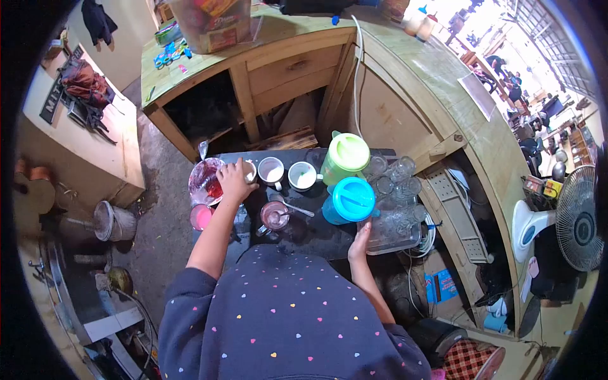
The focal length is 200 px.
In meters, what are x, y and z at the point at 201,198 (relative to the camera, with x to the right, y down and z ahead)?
(-0.343, 0.022, 0.539)

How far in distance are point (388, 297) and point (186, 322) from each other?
1.593 m

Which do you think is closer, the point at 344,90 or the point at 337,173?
the point at 337,173

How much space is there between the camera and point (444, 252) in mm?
1094

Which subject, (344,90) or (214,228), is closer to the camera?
(214,228)

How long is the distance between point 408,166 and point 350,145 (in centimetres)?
25.3

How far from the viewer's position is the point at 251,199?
2.337ft

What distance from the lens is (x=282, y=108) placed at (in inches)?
35.66

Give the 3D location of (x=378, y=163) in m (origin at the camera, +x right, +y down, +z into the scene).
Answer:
(0.205, -0.086, 0.575)

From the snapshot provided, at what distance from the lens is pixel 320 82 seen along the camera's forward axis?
2.680 feet

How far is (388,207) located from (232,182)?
537 mm

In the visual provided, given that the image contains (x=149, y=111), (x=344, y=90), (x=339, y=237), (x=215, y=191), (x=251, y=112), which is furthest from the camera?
(x=344, y=90)

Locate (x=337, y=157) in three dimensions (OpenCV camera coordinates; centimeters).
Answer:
(6.6, -8.9, 50.2)

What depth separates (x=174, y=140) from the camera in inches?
21.23

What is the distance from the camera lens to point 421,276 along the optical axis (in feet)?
3.656

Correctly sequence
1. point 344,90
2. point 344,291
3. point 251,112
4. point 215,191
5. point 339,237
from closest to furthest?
point 344,291 → point 215,191 → point 339,237 → point 251,112 → point 344,90

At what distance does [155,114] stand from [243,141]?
0.509m

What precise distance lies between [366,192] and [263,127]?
2.174 feet

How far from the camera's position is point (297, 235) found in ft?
2.063

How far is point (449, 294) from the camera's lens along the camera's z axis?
100.4 cm

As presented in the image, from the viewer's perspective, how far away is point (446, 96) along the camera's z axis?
479mm

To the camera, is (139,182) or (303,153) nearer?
(303,153)

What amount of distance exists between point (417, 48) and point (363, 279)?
2.809ft
